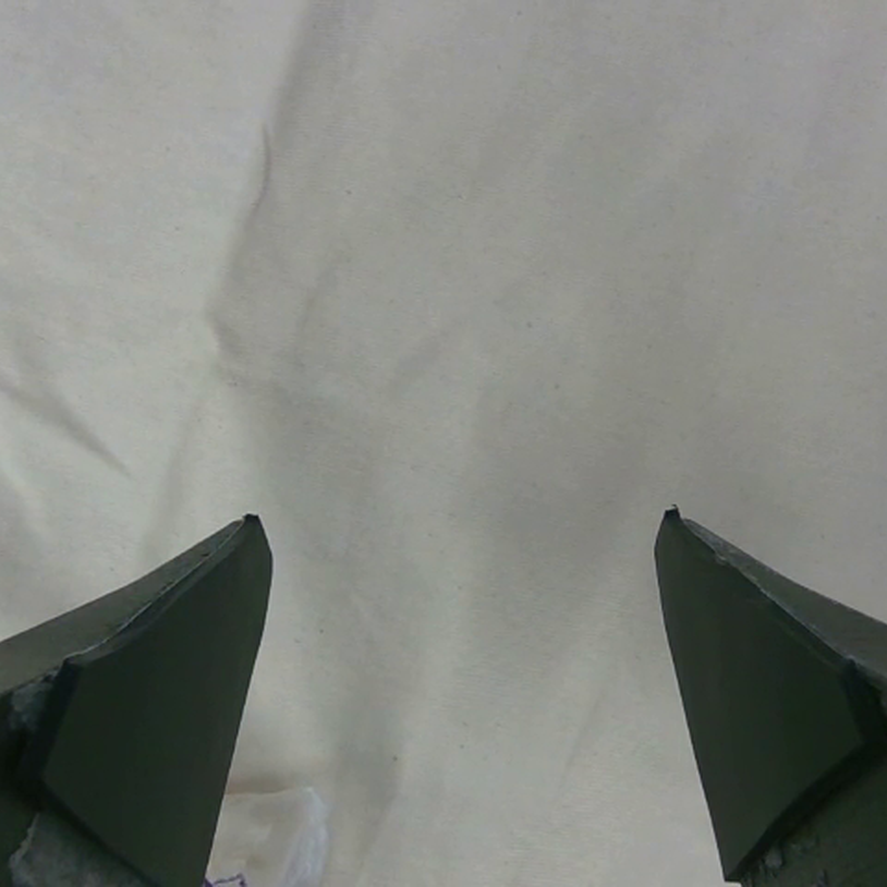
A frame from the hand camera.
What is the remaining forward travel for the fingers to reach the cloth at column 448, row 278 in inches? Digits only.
4
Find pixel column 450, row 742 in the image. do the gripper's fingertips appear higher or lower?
higher
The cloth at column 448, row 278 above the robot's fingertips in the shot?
yes
